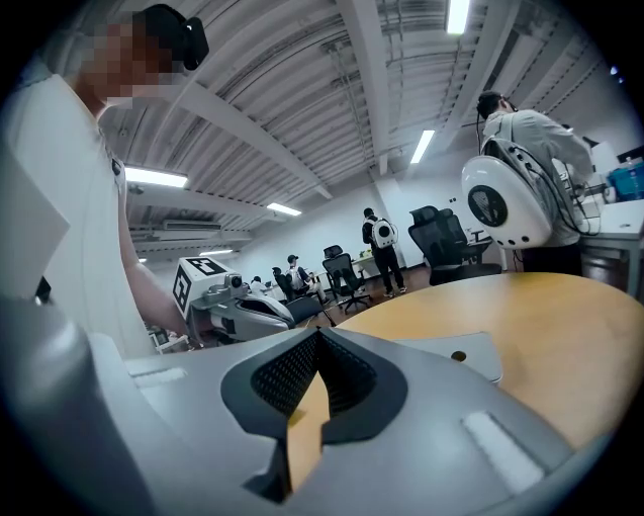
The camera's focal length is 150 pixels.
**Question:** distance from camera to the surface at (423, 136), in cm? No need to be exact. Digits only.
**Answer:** 165

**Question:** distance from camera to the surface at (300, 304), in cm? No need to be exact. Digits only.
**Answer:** 102

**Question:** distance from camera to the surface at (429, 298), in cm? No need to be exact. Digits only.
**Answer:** 47

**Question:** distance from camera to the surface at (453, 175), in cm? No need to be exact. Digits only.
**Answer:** 288

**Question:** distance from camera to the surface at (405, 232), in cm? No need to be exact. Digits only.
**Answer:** 330

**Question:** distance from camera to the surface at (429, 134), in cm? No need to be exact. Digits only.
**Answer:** 158

